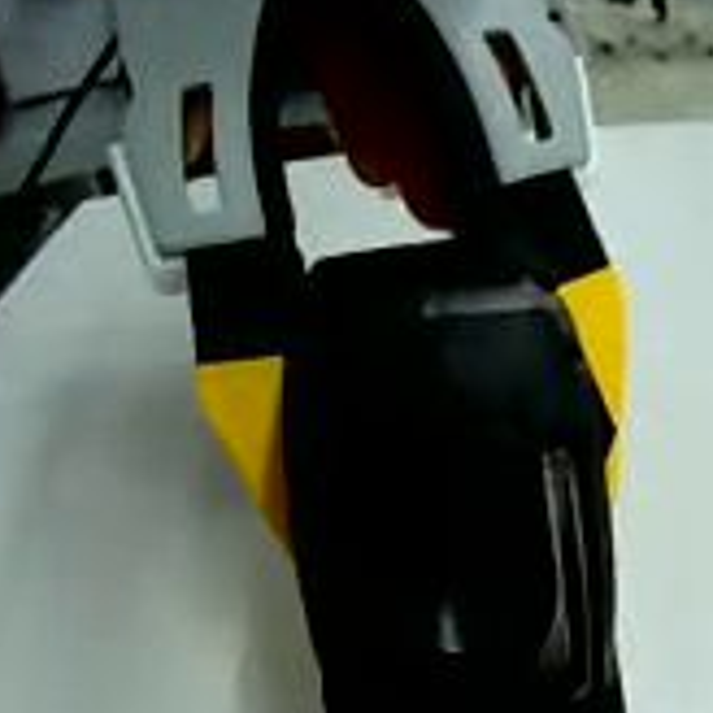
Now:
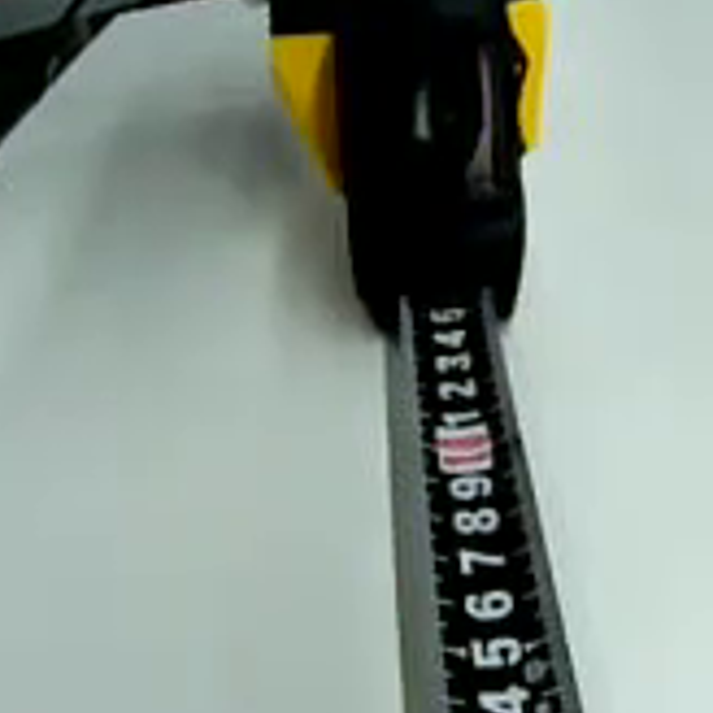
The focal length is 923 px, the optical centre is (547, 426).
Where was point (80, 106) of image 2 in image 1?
[18, 349]
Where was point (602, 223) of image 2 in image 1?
[698, 597]
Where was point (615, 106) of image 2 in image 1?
[688, 365]
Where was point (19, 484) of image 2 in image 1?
out of view
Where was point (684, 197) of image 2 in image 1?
out of view
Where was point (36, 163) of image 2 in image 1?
out of view
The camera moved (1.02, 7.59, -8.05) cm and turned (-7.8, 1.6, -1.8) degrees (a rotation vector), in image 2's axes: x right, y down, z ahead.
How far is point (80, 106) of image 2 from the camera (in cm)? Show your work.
Same point in image 1: (18, 349)
Lens distortion: too large to triangulate
Estimated depth ~ 39.4 cm
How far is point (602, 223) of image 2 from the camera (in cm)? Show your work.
Same point in image 1: (698, 597)
Lens distortion: small
Corrected for the turn = (698, 597) rotated by (7.8, -1.6, 1.8) degrees = (666, 473)
Parallax in y = 473 - 223 = 250 px
Pixels from centre = 473 - 426 = 47 px
Depth = (focal length * move down - pixels from centre * move ahead) / parallax = (923 * 7.59 - 47 * (-8.05)) / 250 = (7005.57 - (-378.35)) / 250 = 7383.92 / 250 = 29.5 cm
